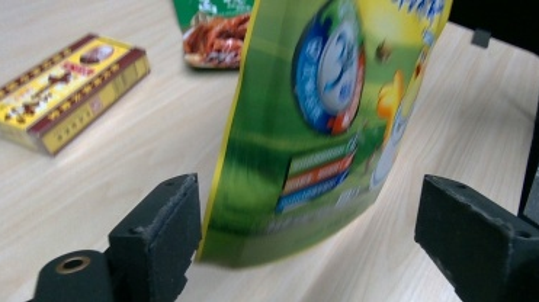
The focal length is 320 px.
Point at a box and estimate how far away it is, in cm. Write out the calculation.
Pixel: (63, 90)
Endpoints: (1, 137), (141, 48)
Apparent span = √((141 - 1)² + (137 - 48)²) = 166 px
Physical span ≈ 12.6 cm
Depth = focal length × physical span / apparent span = 320 × 12.6 / 166 = 24.3 cm
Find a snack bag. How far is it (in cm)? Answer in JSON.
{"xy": [215, 32], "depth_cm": 33.2}
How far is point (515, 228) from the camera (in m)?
0.065
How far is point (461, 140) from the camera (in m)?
0.288
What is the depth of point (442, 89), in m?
0.334
